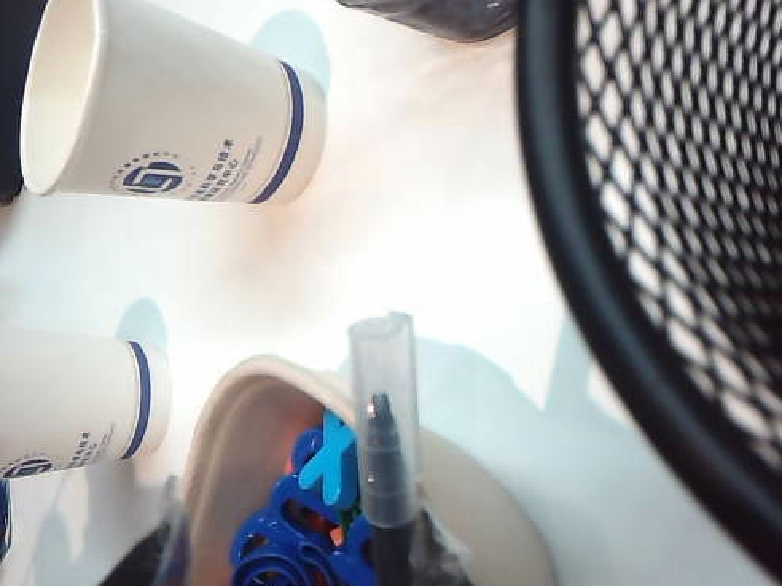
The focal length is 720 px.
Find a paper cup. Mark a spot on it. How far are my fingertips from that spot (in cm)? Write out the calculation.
Where the fingertips would meet: at (296, 520), depth ≈ 9.6 cm
Paper cup: at (144, 104), depth ≈ 21.3 cm
Forward = object depth − fingertip depth = 21.3 − 9.6 = 11.7 cm
Right of the fingertips ≈ -5.6 cm
Down from the fingertips ≈ -7.7 cm
Distance = √(forward² + right² + down²) = √(11.7² + (-5.6)² + (-7.7)²) = 15.1 cm
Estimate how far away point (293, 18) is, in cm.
29.0
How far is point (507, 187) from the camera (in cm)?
19.2
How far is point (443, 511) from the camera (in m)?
0.141
